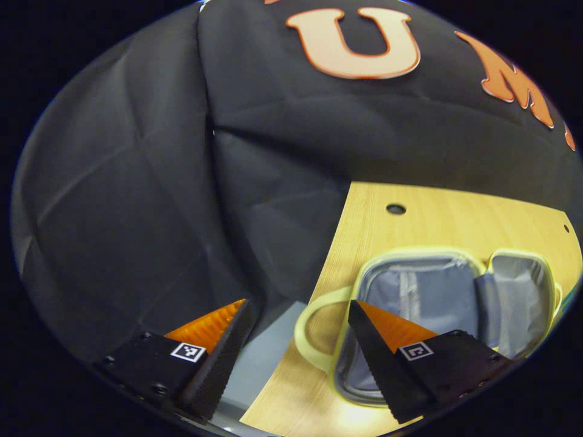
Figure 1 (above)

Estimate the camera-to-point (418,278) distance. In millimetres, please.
223 millimetres

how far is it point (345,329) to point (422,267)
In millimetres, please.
160 millimetres

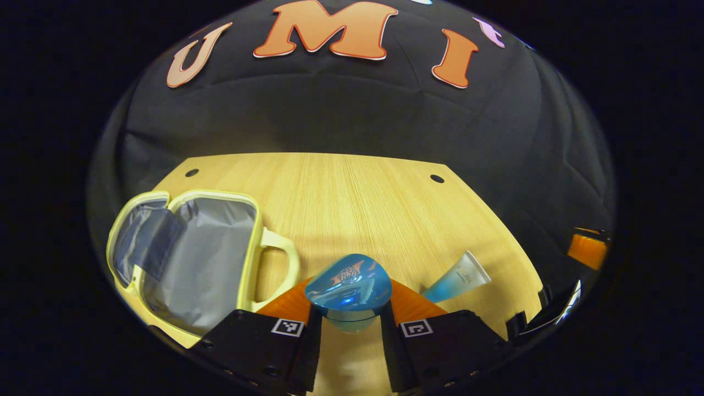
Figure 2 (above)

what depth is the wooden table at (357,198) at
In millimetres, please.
443 millimetres

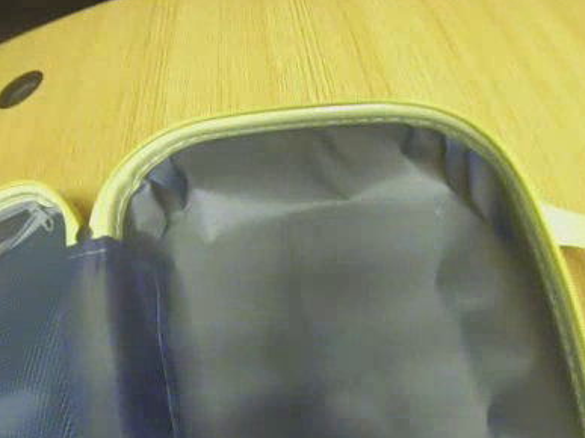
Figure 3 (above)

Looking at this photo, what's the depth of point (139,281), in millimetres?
252 millimetres

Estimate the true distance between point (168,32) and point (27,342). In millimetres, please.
338 millimetres

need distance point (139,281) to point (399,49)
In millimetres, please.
299 millimetres

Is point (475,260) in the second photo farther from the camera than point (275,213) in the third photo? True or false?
false

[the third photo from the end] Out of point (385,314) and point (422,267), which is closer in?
point (385,314)

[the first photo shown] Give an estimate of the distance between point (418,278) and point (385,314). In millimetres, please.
163 millimetres

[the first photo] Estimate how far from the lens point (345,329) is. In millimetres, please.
169 millimetres

